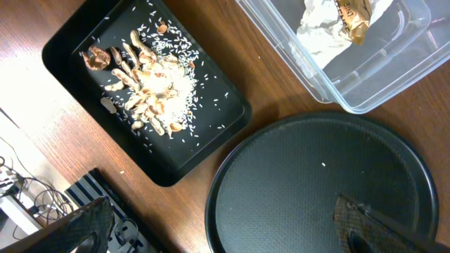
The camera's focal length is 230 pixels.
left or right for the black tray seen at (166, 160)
Left
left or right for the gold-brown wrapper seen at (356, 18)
Right
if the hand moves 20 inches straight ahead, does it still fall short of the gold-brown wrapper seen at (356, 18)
No
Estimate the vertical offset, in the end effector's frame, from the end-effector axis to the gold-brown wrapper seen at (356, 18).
Up: 7.0 centimetres
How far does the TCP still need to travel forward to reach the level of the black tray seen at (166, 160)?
Around 24.6 centimetres
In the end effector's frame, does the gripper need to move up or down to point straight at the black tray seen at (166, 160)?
Down
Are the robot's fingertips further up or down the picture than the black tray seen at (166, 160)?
Down
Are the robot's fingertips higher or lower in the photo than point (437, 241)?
Higher
